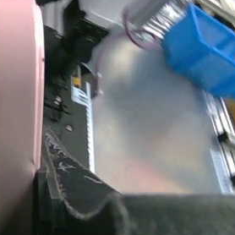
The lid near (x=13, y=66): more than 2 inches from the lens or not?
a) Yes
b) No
a
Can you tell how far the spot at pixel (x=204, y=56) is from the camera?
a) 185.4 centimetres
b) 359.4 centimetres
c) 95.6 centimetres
c
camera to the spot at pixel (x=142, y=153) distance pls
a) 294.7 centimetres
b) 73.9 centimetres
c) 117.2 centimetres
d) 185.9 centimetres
b
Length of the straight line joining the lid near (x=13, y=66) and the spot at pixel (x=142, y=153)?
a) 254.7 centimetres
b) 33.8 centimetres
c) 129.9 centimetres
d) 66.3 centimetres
d
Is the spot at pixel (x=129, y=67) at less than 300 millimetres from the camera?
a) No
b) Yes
a
